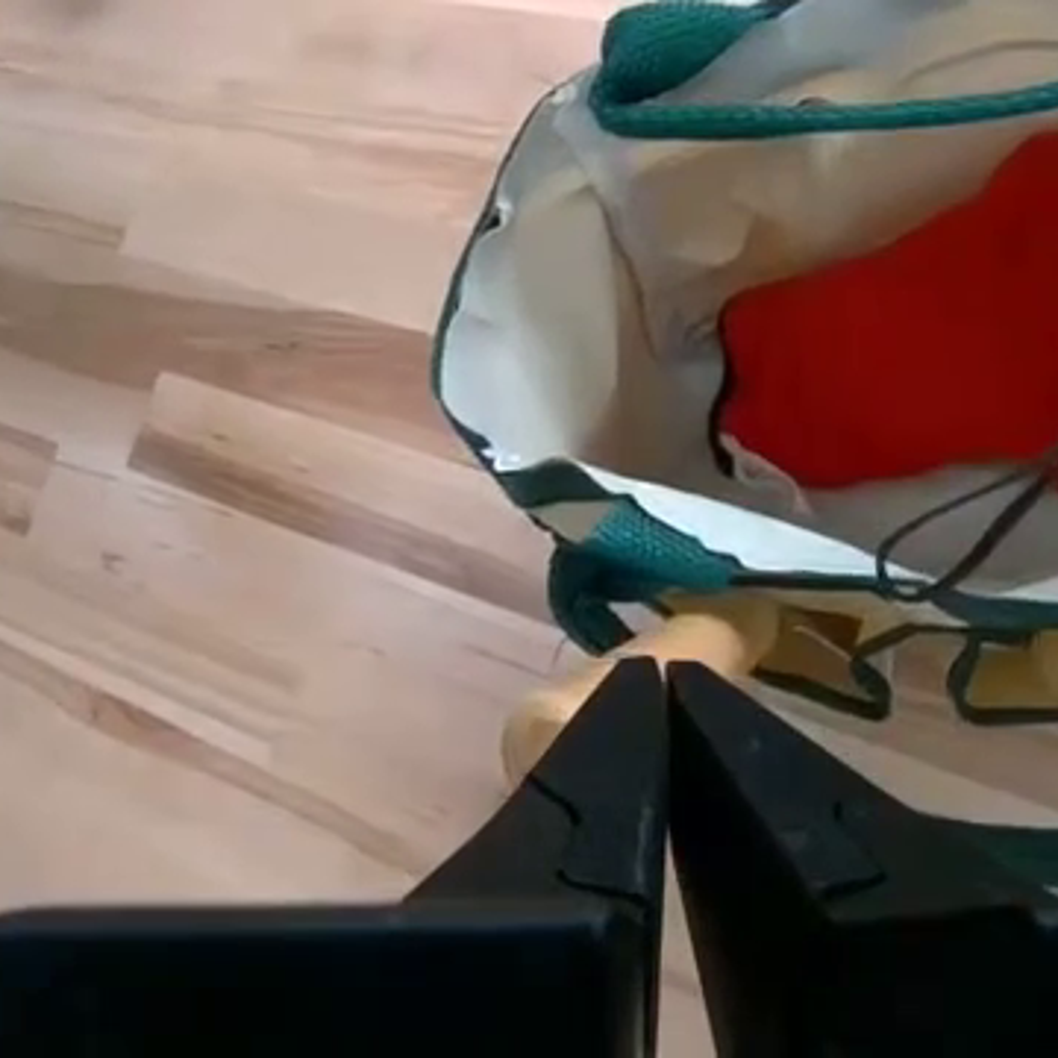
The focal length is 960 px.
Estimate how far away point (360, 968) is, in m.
0.035
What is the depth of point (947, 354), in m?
0.266
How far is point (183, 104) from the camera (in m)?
0.426
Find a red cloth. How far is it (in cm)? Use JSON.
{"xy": [930, 357], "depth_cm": 26.9}
